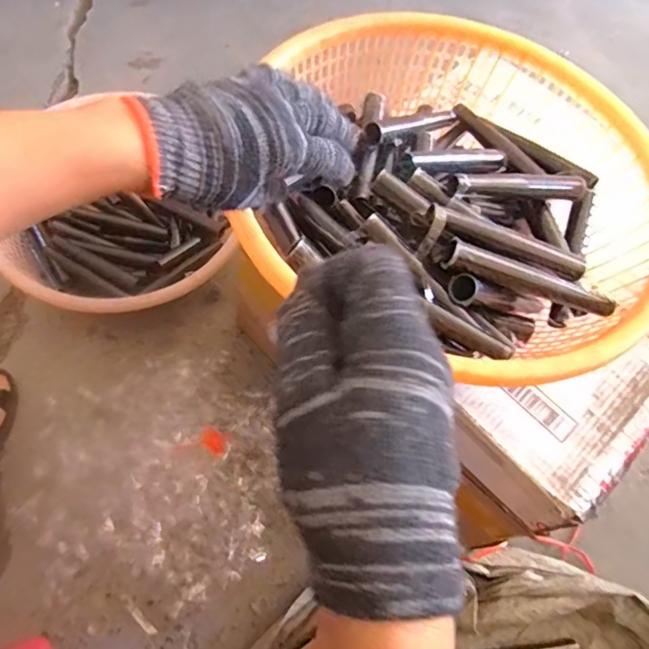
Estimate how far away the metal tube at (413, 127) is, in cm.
56.2
